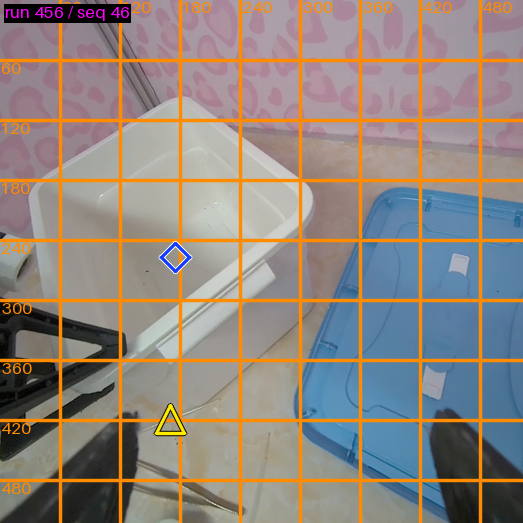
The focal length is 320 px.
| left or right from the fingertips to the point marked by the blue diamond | Left. |
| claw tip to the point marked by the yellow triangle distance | 33 centimeters. |
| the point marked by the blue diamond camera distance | 49 centimeters. |
